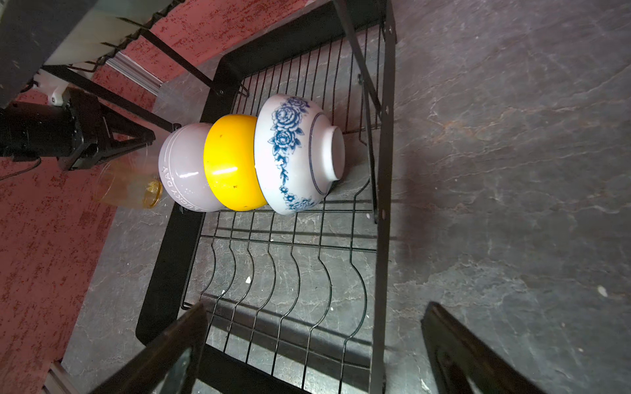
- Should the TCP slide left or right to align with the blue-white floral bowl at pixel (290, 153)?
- To bring the tool in line with the blue-white floral bowl at pixel (290, 153), nudge it left.
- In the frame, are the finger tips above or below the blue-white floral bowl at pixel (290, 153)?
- The finger tips appear below the blue-white floral bowl at pixel (290, 153) in the frame.
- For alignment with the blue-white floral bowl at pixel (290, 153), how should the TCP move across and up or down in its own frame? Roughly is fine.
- In the end effector's frame, pointing the fingers straight at the blue-white floral bowl at pixel (290, 153) calls for a shift of 0.02m to the left and 0.03m up.
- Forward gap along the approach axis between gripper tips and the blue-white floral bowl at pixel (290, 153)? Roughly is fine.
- The gripper's remaining advance to be level with the blue-white floral bowl at pixel (290, 153) is 0.11m.
